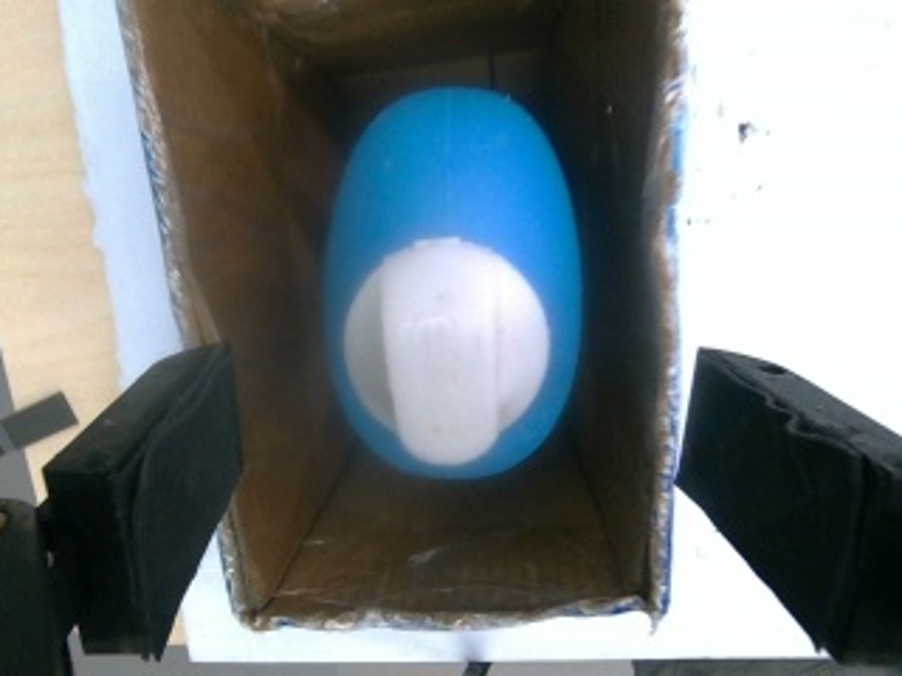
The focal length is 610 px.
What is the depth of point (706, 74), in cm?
25.6
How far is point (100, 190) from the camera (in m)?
0.308
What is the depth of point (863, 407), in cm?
27.6
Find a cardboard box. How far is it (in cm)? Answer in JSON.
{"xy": [365, 545], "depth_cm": 17.7}
